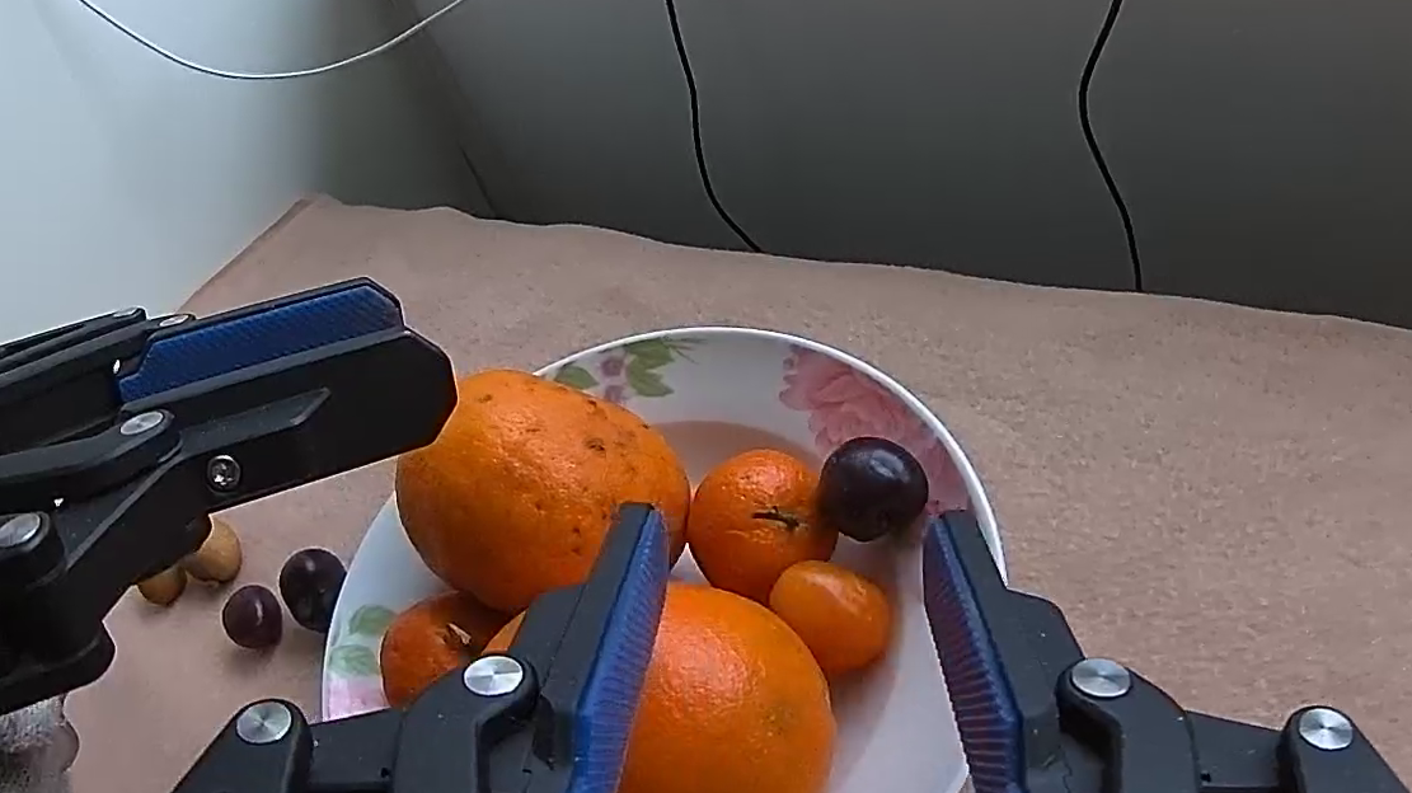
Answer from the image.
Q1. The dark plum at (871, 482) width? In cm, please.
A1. 2.4 cm

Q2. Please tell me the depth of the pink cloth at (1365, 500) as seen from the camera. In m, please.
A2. 0.167 m

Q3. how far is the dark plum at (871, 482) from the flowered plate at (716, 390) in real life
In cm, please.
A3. 6.8 cm

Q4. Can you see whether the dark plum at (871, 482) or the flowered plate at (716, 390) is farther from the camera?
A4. the flowered plate

